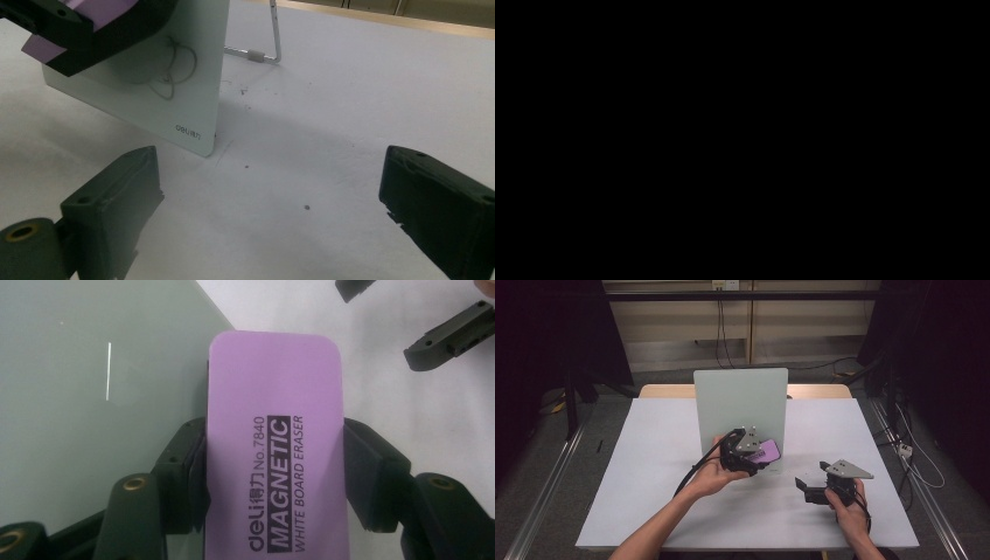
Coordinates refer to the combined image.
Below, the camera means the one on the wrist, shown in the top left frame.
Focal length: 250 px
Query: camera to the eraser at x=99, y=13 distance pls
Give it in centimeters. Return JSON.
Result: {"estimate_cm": 11}
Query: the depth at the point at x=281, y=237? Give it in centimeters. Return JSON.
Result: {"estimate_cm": 13}
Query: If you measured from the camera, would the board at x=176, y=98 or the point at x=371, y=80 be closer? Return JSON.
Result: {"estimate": "board at x=176, y=98"}
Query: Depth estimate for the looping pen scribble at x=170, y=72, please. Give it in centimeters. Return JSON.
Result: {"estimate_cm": 17}
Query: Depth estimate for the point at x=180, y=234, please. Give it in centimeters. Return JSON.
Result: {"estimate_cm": 14}
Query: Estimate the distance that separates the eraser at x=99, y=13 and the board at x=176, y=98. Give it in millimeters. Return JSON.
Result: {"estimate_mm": 67}
